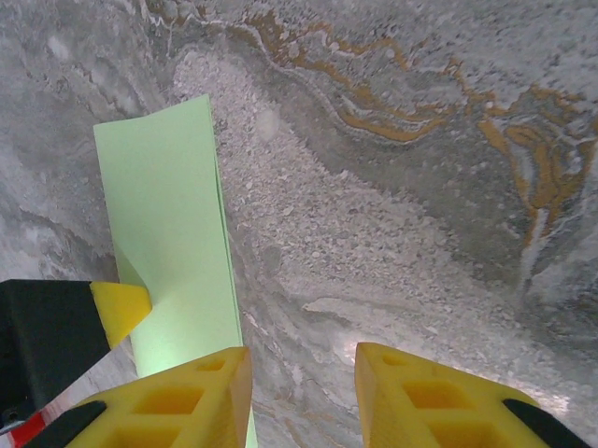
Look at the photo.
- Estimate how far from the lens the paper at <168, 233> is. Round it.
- 20 cm
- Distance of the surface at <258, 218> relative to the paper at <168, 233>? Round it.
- 7 cm
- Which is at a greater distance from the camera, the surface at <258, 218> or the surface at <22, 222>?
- the surface at <22, 222>
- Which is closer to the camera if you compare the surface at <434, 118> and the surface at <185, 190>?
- the surface at <434, 118>
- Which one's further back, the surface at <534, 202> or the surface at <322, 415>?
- the surface at <322, 415>
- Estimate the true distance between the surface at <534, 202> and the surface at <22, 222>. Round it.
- 44 cm
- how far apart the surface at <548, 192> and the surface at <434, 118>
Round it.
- 4 cm
